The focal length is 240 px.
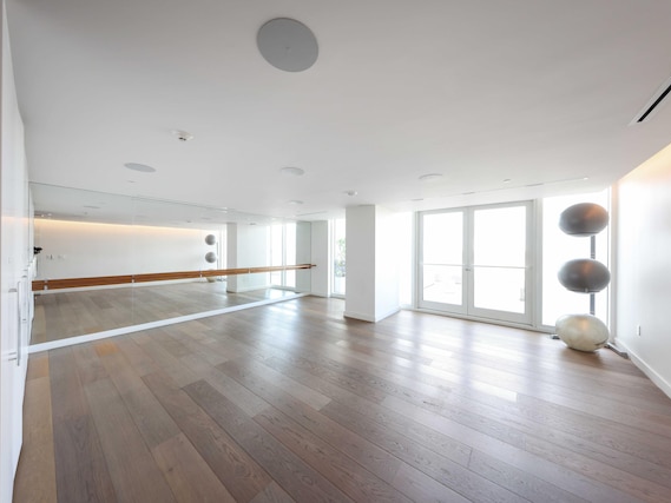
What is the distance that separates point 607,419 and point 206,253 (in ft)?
24.6

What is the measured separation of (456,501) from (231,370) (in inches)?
99.4

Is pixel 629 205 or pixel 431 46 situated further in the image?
pixel 629 205

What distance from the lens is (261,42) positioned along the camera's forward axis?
1.16m

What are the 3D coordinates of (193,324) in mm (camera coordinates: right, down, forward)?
(-2852, 1461, 4697)

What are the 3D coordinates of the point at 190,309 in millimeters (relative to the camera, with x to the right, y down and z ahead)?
(-3371, 1332, 5414)

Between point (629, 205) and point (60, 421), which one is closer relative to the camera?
point (60, 421)

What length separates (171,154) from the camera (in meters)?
2.52

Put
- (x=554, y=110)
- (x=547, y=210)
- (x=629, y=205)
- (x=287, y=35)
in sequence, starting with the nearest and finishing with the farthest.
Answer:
1. (x=287, y=35)
2. (x=554, y=110)
3. (x=629, y=205)
4. (x=547, y=210)

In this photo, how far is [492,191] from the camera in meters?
4.07

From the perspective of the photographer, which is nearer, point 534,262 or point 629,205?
point 629,205

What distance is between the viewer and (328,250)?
772 centimetres

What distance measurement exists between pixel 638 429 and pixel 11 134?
16.0 feet

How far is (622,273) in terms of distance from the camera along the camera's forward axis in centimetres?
384

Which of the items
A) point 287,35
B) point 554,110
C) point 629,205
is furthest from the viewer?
point 629,205

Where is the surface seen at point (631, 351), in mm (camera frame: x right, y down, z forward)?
(4143, 1412, 3515)

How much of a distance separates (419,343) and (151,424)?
354 centimetres

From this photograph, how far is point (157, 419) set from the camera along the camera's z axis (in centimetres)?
210

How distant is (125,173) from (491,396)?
5221 millimetres

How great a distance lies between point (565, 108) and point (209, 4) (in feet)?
7.49

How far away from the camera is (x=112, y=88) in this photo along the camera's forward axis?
148cm

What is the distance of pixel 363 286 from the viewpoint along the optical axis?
5.34 metres

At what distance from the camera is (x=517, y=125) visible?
1.97 meters
